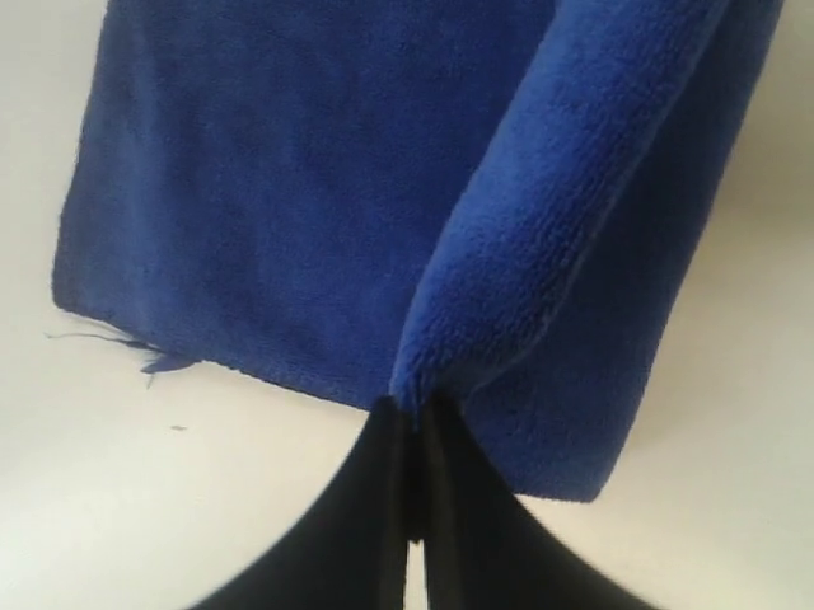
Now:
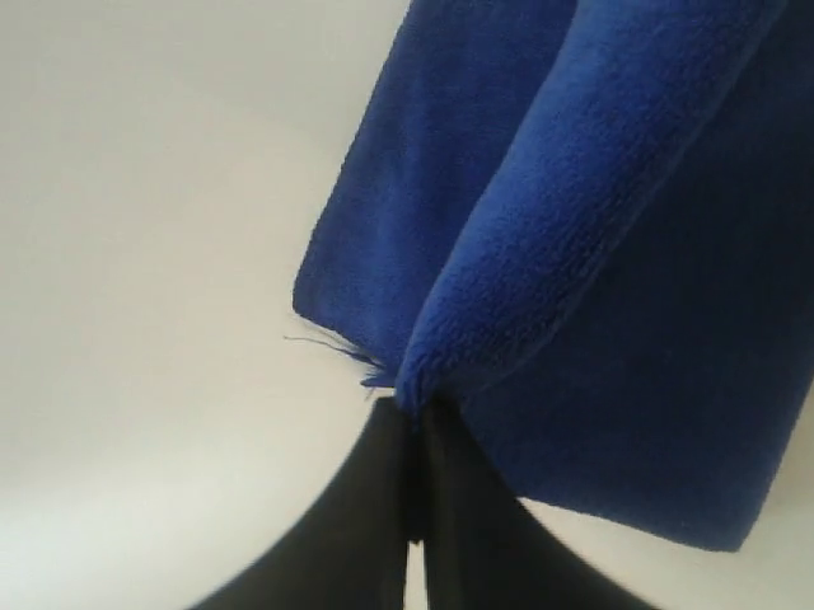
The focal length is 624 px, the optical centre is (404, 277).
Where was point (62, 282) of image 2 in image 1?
out of view
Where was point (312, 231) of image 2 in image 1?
[60, 217]
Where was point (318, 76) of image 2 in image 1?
[32, 42]
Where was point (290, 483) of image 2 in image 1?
[87, 487]
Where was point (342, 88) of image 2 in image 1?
[61, 52]
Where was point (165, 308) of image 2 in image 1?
out of view
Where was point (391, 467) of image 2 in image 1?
on the gripper
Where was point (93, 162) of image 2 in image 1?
out of view
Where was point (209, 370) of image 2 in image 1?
out of view
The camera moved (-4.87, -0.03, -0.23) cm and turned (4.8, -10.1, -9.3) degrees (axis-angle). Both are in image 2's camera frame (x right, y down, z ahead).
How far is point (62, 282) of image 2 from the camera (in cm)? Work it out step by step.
Match in image 1: out of view, so can't triangulate
Depth by eye ~ 35.1 cm
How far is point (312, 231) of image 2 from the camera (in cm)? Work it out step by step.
Match in image 1: (60, 217)
Lens distortion: small
Without the rotation = (60, 217) rotated by (-4.8, 10.1, 9.3) degrees = (202, 230)
Disparity in x = 202 - 312 = -110 px
Pixels from centre = 202 - 404 = -202 px
Depth = (focal length * move right - pixels from centre * move ahead) / disparity = (624 * (-4.87) - (-202) * (-0.23)) / (-110) = (-3038.88 - 46.46) / (-110) = -3085.34 / (-110) = 28.0 cm
